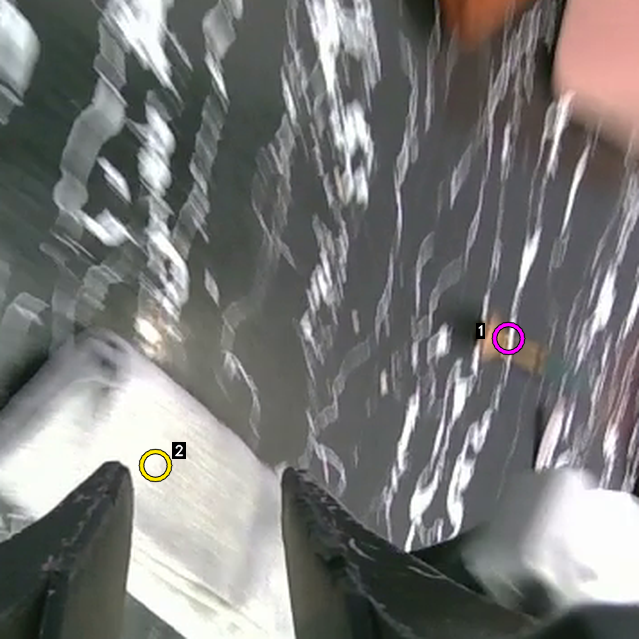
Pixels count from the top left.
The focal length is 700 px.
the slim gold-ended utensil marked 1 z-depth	49.2 cm.
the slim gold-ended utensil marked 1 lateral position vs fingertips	20.4 cm to the right.
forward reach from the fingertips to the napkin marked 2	9.7 cm.
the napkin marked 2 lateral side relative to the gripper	Left.
